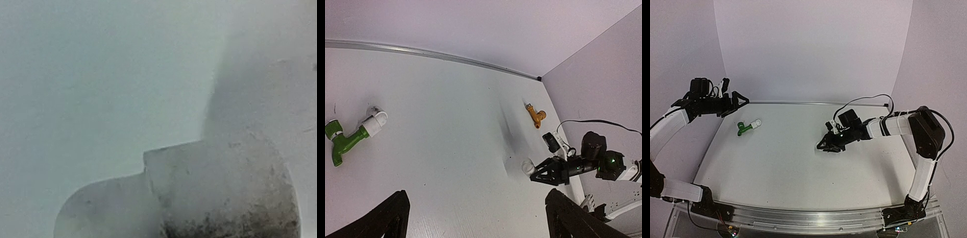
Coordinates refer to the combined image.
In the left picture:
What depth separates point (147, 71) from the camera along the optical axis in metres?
0.157

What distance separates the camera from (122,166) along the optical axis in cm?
16.9

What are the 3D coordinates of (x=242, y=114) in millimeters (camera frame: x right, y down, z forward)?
(32, -2, 135)

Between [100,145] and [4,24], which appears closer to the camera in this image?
[100,145]

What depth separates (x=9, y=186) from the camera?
22.6cm

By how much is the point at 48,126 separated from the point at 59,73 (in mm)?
32

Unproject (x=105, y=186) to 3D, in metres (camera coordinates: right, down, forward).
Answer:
(-0.012, 0.016, 0.084)

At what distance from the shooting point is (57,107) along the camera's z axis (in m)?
0.191

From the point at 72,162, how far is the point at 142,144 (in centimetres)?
4.9

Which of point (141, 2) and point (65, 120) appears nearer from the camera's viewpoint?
point (141, 2)

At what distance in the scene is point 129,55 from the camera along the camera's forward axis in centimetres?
16.2

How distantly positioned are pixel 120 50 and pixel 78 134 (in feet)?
0.164

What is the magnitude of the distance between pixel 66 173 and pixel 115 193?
12.1 centimetres

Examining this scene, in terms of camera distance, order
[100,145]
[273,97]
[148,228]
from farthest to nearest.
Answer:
1. [100,145]
2. [273,97]
3. [148,228]

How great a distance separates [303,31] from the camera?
11.9 cm

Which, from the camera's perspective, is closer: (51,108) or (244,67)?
(244,67)

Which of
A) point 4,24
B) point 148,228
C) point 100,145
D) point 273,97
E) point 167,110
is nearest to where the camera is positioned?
point 148,228

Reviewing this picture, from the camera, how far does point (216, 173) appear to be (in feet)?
0.244

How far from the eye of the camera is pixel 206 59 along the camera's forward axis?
0.463 feet

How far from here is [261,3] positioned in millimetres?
127

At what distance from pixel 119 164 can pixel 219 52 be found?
7.1 centimetres

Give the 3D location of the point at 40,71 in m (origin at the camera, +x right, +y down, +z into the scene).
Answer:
(-0.068, -0.028, 0.199)

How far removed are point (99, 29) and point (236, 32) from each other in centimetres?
7.1
